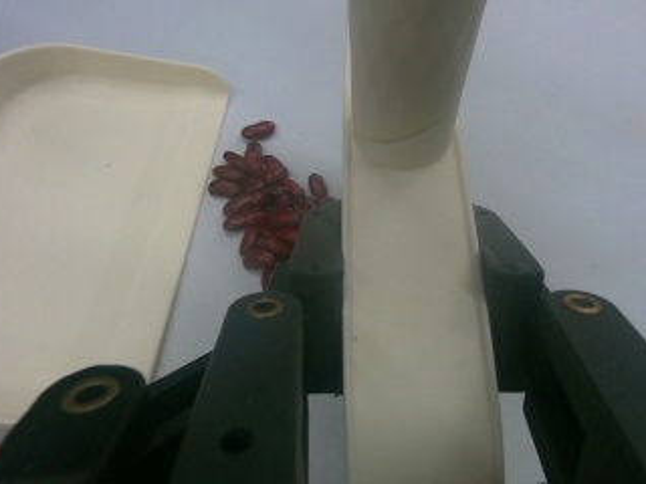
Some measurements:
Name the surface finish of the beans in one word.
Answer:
Shiny
In this image, which is closer: the beans @ (261, 206) or the spot at pixel (574, 446)?
Answer:
the spot at pixel (574, 446)
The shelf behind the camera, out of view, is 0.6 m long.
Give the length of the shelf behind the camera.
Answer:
0.6 m
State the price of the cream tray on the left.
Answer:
Can't tell from the photo.
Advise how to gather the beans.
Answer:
Sweep them gently together so that they don't roll or scatter.
